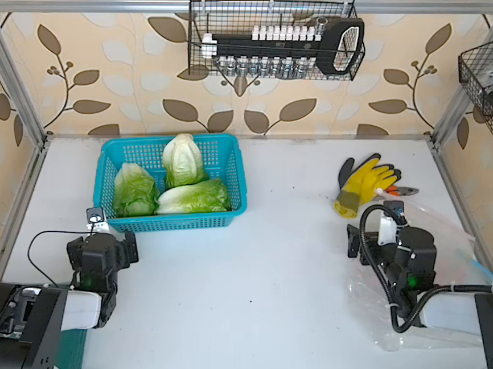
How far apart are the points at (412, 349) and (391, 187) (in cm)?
40.5
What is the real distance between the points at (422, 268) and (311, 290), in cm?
25.4
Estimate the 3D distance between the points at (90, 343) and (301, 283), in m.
0.47
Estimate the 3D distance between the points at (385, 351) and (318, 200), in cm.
38.7
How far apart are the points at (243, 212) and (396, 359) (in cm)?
42.7
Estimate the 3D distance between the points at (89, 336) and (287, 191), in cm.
59.1
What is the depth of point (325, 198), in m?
1.09
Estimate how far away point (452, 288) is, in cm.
63.2
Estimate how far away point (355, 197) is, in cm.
106.1
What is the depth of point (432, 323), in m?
0.65
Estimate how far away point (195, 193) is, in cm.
97.3
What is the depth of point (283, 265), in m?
0.95
